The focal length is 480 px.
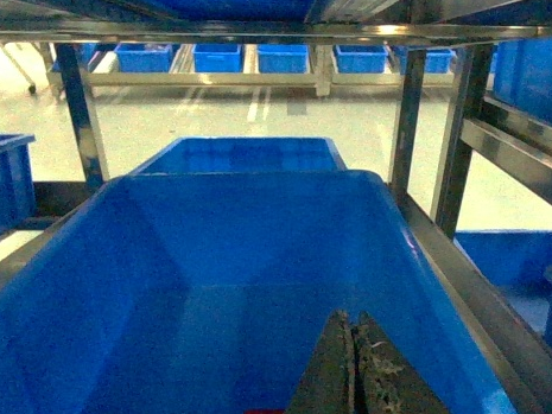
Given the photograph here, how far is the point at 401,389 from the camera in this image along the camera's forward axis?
0.242ft

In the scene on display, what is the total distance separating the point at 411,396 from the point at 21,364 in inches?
14.25

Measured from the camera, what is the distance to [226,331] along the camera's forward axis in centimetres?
57.8

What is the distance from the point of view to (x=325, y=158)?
96.6 centimetres

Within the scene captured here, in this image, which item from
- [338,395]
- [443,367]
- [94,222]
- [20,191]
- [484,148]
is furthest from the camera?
[20,191]

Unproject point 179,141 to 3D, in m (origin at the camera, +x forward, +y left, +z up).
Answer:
(1.001, 0.197, 0.133)

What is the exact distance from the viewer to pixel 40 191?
3.616 ft

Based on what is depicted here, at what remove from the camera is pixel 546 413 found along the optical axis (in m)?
0.428

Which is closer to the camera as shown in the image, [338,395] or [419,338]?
[338,395]

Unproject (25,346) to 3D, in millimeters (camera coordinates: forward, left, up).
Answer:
(364, 186, -105)

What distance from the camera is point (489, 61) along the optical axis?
87.4cm

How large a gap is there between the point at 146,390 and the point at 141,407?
2.3cm

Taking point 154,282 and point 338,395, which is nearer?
point 338,395

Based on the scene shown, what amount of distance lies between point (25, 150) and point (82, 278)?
68.5cm

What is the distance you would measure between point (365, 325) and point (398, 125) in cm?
95.0

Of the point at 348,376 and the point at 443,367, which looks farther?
the point at 443,367

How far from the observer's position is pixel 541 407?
17.20 inches

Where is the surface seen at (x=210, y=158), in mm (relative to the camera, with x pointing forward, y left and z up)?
(1044, 140, 104)

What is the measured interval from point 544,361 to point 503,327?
73 mm

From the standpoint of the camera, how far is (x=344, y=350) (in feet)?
0.271

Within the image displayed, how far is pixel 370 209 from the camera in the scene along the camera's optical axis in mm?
566

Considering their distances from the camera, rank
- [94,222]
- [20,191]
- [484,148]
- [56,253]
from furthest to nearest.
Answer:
[20,191], [484,148], [94,222], [56,253]

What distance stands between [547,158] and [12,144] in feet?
3.171
